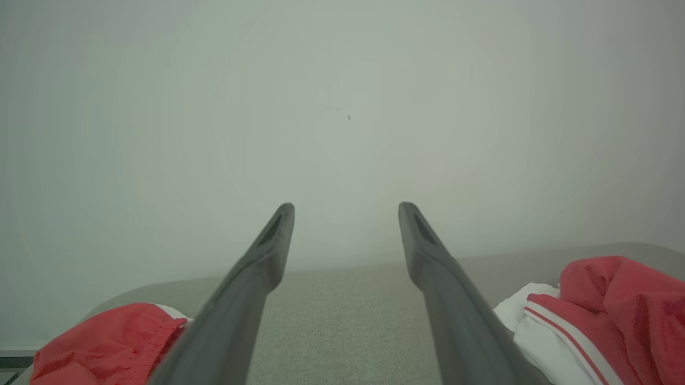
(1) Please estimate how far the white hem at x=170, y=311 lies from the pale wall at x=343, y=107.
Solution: 17.3 inches
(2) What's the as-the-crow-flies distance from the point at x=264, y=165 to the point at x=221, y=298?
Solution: 19.5 inches
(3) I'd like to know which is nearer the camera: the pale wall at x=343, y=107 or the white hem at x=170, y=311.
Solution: the white hem
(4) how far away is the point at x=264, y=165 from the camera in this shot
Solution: 21.0 inches
